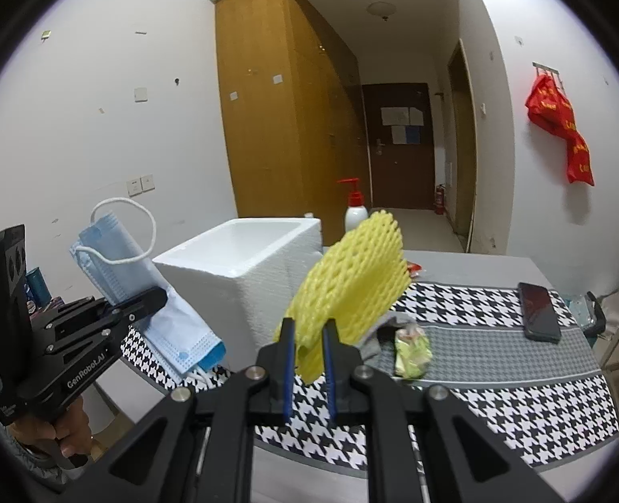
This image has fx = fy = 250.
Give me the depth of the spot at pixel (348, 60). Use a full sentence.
The spot at pixel (348, 60) lies at roughly 2.540 m from the camera.
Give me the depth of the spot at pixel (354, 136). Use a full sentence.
The spot at pixel (354, 136) lies at roughly 2.806 m from the camera.
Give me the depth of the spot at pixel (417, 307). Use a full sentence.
The spot at pixel (417, 307) lies at roughly 0.384 m from the camera.
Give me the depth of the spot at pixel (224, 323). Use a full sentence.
The spot at pixel (224, 323) lies at roughly 0.246 m from the camera.
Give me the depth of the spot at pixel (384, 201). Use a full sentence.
The spot at pixel (384, 201) lies at roughly 3.882 m from the camera.
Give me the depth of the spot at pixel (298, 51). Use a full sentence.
The spot at pixel (298, 51) lies at roughly 1.305 m from the camera.
